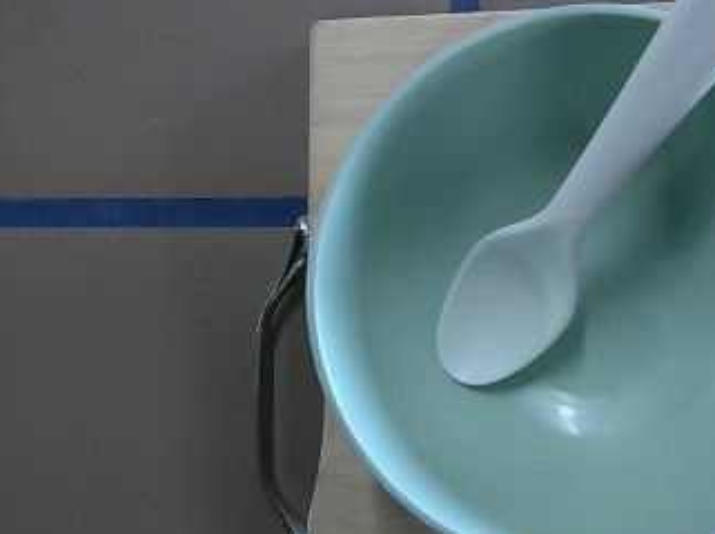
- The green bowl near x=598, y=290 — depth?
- Around 29.1 cm.
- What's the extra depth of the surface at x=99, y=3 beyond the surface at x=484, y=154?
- Looks like 8.8 cm.
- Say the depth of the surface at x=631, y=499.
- 25.8 cm, roughly.
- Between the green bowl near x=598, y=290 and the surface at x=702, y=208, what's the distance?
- 3.8 cm
